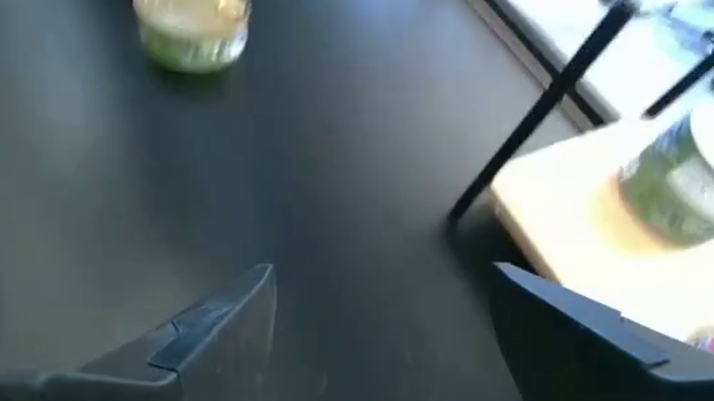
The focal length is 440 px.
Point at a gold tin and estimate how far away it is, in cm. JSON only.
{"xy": [191, 4], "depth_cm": 33.3}
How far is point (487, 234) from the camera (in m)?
0.332
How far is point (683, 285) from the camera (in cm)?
29.2
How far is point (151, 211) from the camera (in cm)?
27.6
